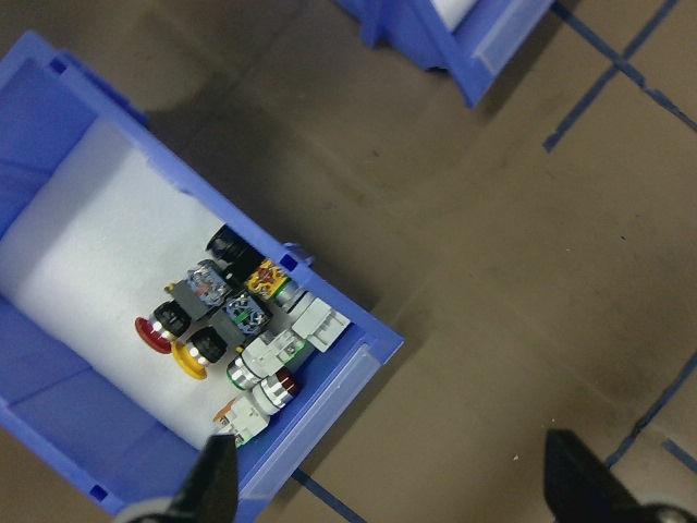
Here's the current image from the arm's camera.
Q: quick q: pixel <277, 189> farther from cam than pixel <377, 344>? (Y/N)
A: Y
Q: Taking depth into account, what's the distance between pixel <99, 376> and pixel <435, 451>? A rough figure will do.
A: Estimated: 30 cm.
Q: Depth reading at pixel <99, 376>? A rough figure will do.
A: Estimated at 43 cm.
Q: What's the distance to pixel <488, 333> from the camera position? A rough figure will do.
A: 45 cm from the camera.
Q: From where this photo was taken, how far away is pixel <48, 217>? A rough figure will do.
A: Maybe 42 cm.
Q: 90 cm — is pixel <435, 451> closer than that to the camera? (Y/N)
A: Y
